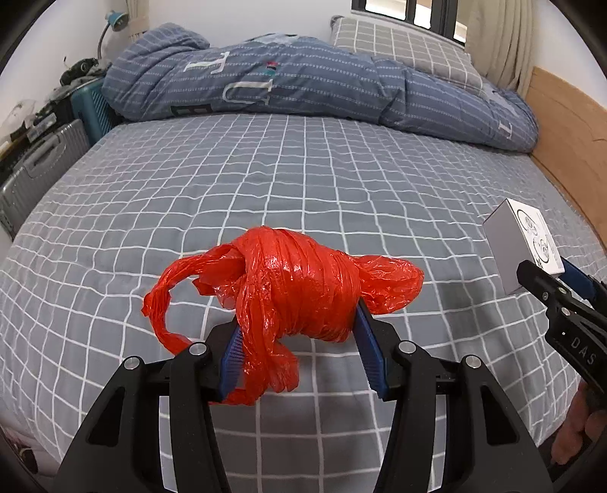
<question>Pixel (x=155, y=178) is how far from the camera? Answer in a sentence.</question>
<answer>It's roughly 14.1 inches from the lens.</answer>
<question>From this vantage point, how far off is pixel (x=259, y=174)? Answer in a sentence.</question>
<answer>Its depth is about 14.4 inches.</answer>
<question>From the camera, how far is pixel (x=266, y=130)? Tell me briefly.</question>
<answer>20.6 inches.</answer>
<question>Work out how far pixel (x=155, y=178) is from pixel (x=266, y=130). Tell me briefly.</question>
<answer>Close to 11.7 inches.</answer>
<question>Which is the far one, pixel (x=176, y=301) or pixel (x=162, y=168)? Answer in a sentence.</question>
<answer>My answer is pixel (x=162, y=168).</answer>
